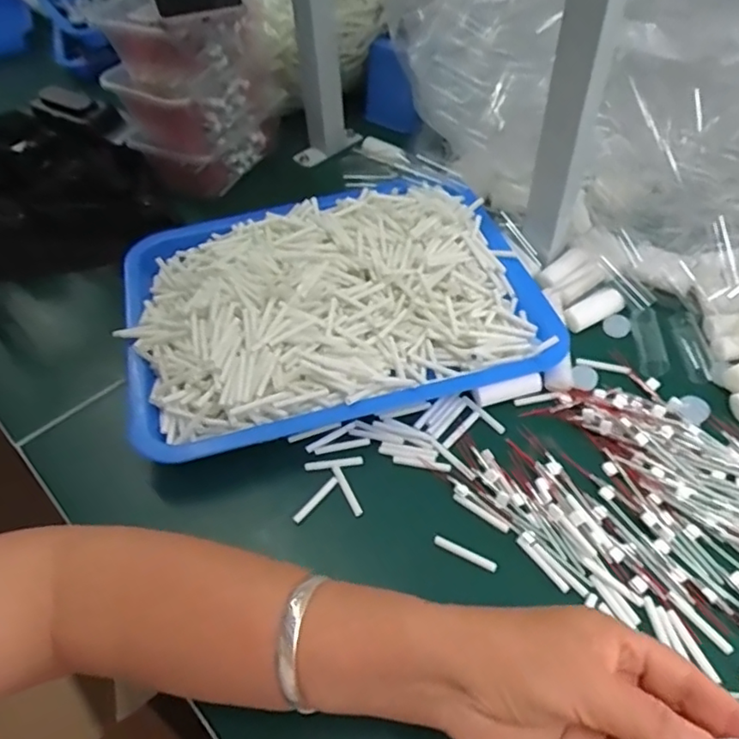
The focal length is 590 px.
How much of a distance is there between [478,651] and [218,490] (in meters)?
0.223

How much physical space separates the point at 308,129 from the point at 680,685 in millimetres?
593

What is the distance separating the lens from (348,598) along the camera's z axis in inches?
11.27

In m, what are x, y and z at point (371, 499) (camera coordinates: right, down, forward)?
(0.001, 0.088, 0.402)

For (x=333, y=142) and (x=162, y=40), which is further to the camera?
(x=333, y=142)

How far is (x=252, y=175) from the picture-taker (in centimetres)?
62.7

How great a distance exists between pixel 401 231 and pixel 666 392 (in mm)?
247

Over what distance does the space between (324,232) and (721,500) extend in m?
0.348

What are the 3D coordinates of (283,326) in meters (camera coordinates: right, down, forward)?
(-0.063, -0.031, 0.434)

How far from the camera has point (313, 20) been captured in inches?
21.60

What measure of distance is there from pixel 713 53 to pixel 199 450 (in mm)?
507

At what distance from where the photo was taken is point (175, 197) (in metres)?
0.601

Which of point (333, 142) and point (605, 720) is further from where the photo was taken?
point (333, 142)

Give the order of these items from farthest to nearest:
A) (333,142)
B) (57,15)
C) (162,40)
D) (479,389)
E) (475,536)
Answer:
1. (57,15)
2. (333,142)
3. (162,40)
4. (479,389)
5. (475,536)

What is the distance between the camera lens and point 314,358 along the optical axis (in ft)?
1.423

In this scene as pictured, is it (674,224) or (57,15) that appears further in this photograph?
(57,15)

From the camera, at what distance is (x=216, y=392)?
1.359ft

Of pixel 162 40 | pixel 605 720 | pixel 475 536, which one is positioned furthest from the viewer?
pixel 162 40

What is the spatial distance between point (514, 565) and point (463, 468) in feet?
0.241

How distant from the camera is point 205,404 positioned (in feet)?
1.358

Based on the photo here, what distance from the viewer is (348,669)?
0.878 ft

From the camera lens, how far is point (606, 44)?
0.400 m

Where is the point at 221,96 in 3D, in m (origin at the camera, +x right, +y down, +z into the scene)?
(-0.135, -0.249, 0.541)
